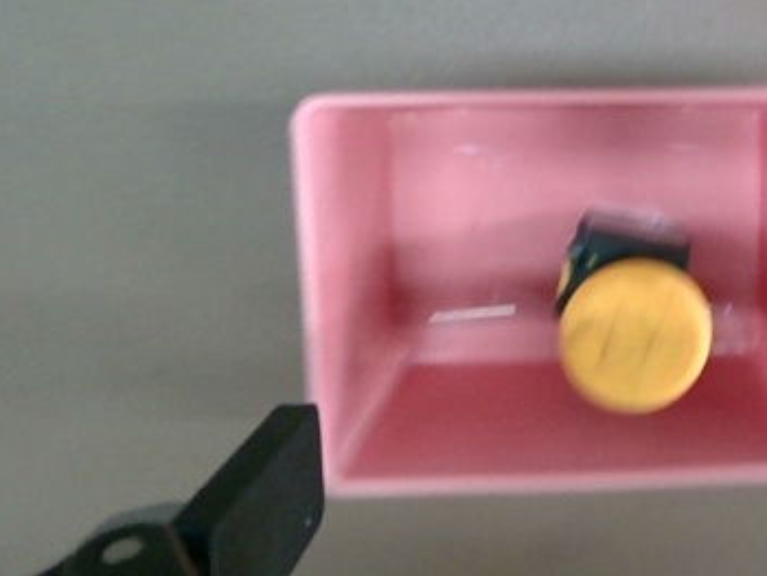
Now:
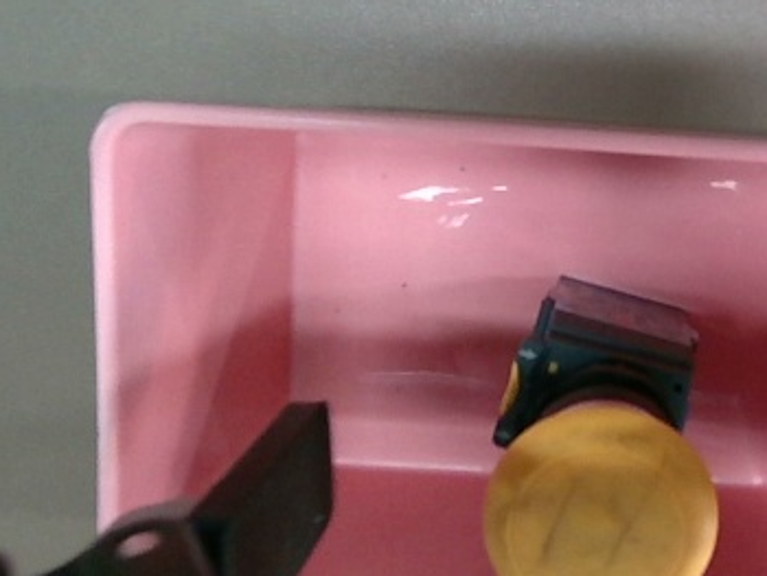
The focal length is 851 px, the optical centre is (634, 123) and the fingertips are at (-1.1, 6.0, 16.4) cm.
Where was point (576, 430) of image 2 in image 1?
[615, 275]
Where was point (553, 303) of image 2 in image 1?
[588, 217]
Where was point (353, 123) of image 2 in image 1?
[447, 98]
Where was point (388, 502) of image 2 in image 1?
[477, 384]
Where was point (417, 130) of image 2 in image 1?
[487, 99]
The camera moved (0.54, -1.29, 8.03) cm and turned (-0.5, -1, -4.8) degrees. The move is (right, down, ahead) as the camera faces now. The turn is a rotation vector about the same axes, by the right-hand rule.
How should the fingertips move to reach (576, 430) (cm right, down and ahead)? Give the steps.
Match in image 1: (615, 275)
Lens distortion: small
With the camera's turn undone = (615, 275) rotated by (0.5, 1, 4.8) degrees = (618, 266)
Shift in y = 266 - 430 = -164 px
Pixels from centre = 266 - 123 = 143 px
Depth = (focal length * move down - pixels from centre * move ahead) / shift = (851 * (-1.29) - 143 * 8.03) / (-164) = (-1097.79 - 1148.29) / (-164) = -2246.08 / (-164) = 13.7 cm
Right of the camera = (x - centre x) * depth / focal length = (576 - 634) * 13.7 / 851 = -0.9 cm
Down from the camera = (y - centre y) * depth / focal length = (430 - 123) * 13.7 / 851 = 4.9 cm
Offset = (right, down, depth) - fingertips = (-0.9, 4.9, 13.7) - (-1.1, 6.0, 16.4) = (0.2, -1.1, -2.7) cm
Is that point where the fingertips would close? maybe
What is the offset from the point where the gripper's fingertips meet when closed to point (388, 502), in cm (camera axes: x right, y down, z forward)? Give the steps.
Match in image 1: (477, 384)
Lens distortion: small
With the camera's turn undone = (477, 384) rotated by (0.5, 1, 4.8) degrees = (472, 362)
Shift in y = 362 - 502 = -140 px
Pixels from centre = 362 - 123 = 239 px
Depth = (focal length * move down - pixels from centre * move ahead) / shift = (851 * (-1.29) - 239 * 8.03) / (-140) = (-1097.79 - 1919.17) / (-140) = -3016.96 / (-140) = 21.5 cm
Right of the camera = (x - centre x) * depth / focal length = (388 - 634) * 21.5 / 851 = -6.2 cm
Down from the camera = (y - centre y) * depth / focal length = (502 - 123) * 21.5 / 851 = 9.6 cm
Offset = (right, down, depth) - fingertips = (-6.2, 9.6, 21.5) - (-1.1, 6.0, 16.4) = (-5.1, 3.6, 5.1) cm
Is that point where the fingertips would close? no
